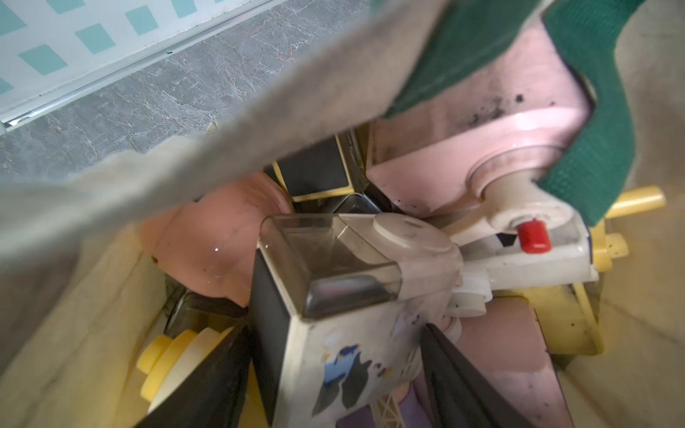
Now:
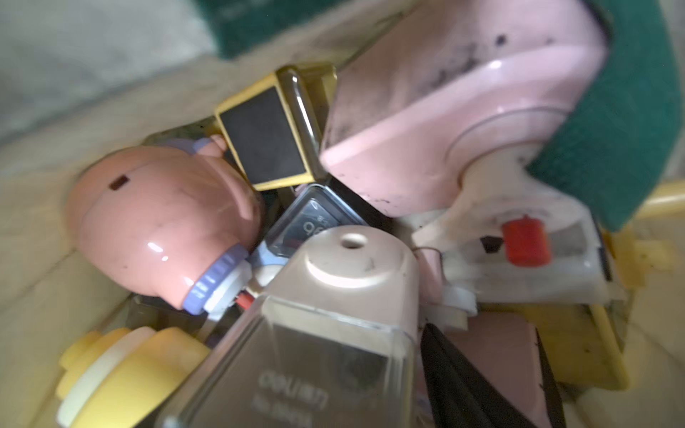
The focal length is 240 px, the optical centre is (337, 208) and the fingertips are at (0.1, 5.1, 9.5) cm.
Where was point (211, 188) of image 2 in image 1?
[268, 196]
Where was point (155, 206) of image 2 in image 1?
[230, 214]
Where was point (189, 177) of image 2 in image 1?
[251, 191]
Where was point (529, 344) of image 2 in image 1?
[532, 319]
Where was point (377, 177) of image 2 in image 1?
[412, 187]
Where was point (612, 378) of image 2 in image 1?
[592, 345]
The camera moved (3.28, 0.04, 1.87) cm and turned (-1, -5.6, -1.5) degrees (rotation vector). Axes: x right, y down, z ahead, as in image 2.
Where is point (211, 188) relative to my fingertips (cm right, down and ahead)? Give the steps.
Match in image 1: (268, 196)
Lens distortion: small
With the camera's turn undone = (268, 196) rotated by (1, 5.6, 1.5) degrees = (293, 191)
Parallax in x = 293 - 211 = 82 px
Pixels from centre = 293 - 337 = -44 px
Depth = (focal length * move right - pixels from centre * move ahead) / parallax = (240 * 3.28 - (-44) * 1.87) / 82 = (787.2 - (-82.28)) / 82 = 869.48 / 82 = 10.6 cm
Right of the camera = (x - centre x) * depth / focal length = (211 - 337) * 10.6 / 240 = -5.6 cm
Down from the camera = (y - centre y) * depth / focal length = (188 - 208) * 10.6 / 240 = -0.9 cm
From the fingertips = (right, down, depth) - fingertips = (-5.6, -0.9, 10.6) - (0.1, 5.1, 9.5) = (-5.7, -6.0, 1.1) cm
Is that point where the fingertips would close? no
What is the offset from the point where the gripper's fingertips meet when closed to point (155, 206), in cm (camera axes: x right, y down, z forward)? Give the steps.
Match in image 1: (230, 214)
Lens distortion: small
With the camera's turn undone = (230, 214) rotated by (1, 5.6, 1.5) degrees = (257, 207)
Parallax in x = 257 - 155 = 102 px
Pixels from centre = 257 - 337 = -80 px
Depth = (focal length * move right - pixels from centre * move ahead) / parallax = (240 * 3.28 - (-80) * 1.87) / 102 = (787.2 - (-149.6)) / 102 = 936.8 / 102 = 9.2 cm
Right of the camera = (x - centre x) * depth / focal length = (155 - 337) * 9.2 / 240 = -7.0 cm
Down from the camera = (y - centre y) * depth / focal length = (206 - 208) * 9.2 / 240 = -0.1 cm
From the fingertips = (right, down, depth) - fingertips = (-7.0, -0.1, 9.2) - (0.1, 5.1, 9.5) = (-7.1, -5.2, -0.3) cm
Is that point where the fingertips would close? no
